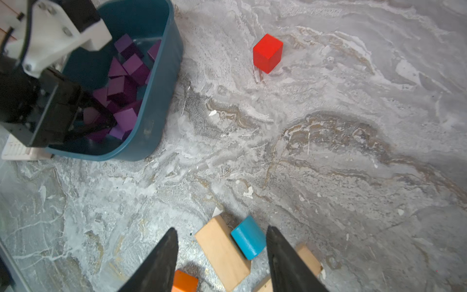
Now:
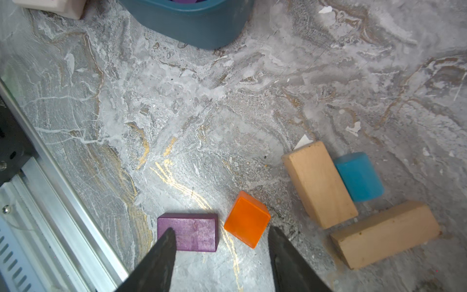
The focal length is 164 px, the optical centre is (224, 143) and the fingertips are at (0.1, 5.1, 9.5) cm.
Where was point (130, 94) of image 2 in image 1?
[87, 207]
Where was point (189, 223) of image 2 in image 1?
out of view
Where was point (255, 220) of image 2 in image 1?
out of view
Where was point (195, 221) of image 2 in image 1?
out of view
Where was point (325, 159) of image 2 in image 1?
[219, 232]
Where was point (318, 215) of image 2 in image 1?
[222, 281]
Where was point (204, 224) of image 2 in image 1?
out of view
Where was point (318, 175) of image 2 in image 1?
[216, 246]
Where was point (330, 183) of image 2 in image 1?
[226, 251]
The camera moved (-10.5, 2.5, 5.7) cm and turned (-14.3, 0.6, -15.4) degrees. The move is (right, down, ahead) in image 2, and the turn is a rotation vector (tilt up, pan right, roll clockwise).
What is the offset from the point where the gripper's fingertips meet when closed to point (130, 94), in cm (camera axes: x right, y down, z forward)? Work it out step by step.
In image 1: (87, 207)
Lens distortion: small
Corrected for the turn = (87, 207) rotated by (14.3, -0.6, 15.4) degrees = (83, 127)
Disparity in x = 83 − 130 = -47 px
Pixels from centre = 83 − 224 = -141 px
Depth = (focal length × move right − pixels from centre × move ahead) ÷ disparity = (164 × (-10.5) − (-141) × 5.7) ÷ (-47) = (-1722 − (-803.7)) ÷ (-47) = -918.3 ÷ (-47) = 19.5 cm
Right of the camera ≈ -11.1 cm
Down from the camera ≈ -5.5 cm
Offset = (right, down, depth) − fingertips = (-11.1, -5.5, 19.5) − (0.1, 5.1, 9.5) = (-11.2, -10.6, 10.0) cm
Would the fingertips close on that exact spot? no
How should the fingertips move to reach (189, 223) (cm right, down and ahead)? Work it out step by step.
In image 1: out of view, so can't triangulate
Estimated depth ≈ 15.6 cm
Right of the camera ≈ -3.3 cm
Down from the camera ≈ 7.1 cm
Offset = (right, down, depth) − fingertips = (-3.3, 7.1, 15.6) − (0.1, 5.1, 9.5) = (-3.4, 2.0, 6.1) cm
Would the fingertips close on that exact spot? no
